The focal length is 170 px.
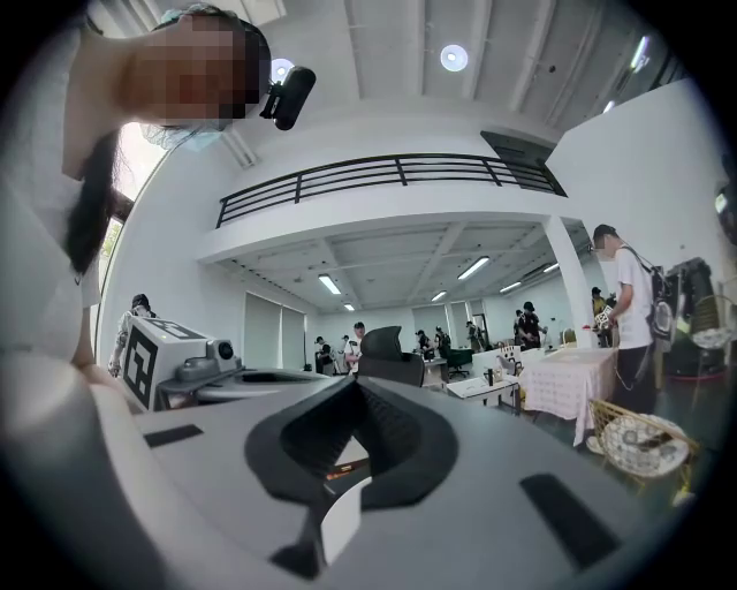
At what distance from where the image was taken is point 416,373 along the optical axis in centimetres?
67.7

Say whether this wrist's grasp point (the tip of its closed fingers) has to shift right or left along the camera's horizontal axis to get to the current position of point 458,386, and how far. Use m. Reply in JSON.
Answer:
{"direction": "right", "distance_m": 1.028}

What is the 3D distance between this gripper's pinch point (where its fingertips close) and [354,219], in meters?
1.909

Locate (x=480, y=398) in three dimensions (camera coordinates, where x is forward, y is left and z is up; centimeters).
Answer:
(125.6, -107.3, -93.4)

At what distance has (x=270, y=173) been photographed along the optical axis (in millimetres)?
2503

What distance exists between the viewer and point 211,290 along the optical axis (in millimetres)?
2274

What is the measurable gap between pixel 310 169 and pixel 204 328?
114.99 inches

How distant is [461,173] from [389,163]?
3.580ft

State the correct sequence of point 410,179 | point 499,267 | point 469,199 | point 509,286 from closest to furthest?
point 469,199 < point 410,179 < point 499,267 < point 509,286

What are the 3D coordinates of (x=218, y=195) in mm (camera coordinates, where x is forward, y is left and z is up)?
(2287, 2516, 1743)

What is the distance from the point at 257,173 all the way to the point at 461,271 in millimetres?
5000

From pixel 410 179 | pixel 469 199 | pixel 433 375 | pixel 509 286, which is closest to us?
pixel 469 199

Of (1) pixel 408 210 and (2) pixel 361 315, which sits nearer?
(1) pixel 408 210

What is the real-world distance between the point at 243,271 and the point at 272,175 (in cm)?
184.3

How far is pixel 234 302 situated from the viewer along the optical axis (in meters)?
2.785

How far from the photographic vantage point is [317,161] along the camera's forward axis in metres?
2.407

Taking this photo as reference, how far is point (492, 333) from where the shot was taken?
4.833 m

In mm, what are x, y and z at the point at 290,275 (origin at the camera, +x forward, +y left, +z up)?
(3605, 1537, 404)

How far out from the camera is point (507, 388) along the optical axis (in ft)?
3.990

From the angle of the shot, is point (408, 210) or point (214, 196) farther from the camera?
point (214, 196)

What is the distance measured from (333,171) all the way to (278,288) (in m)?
3.125

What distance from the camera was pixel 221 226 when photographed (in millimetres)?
2331

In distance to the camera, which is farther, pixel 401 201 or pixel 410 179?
pixel 410 179

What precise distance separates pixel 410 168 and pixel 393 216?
3.767 feet

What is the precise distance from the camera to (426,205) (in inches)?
69.23

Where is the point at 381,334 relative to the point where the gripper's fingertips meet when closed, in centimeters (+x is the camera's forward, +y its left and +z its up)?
(79.0, -11.1, -15.8)

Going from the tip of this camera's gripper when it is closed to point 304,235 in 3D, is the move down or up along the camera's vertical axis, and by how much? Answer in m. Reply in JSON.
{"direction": "up", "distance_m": 0.743}
